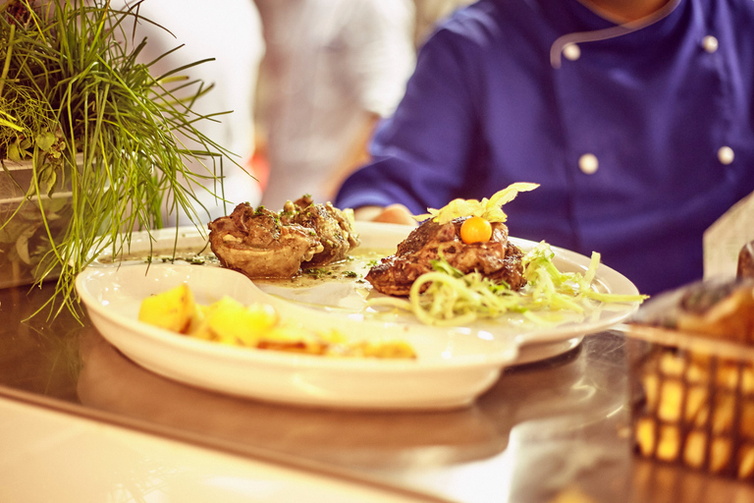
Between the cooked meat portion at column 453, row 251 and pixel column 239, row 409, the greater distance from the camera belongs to the cooked meat portion at column 453, row 251.
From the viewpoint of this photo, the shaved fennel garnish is 20 in away.
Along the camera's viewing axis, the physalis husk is 22 in out.
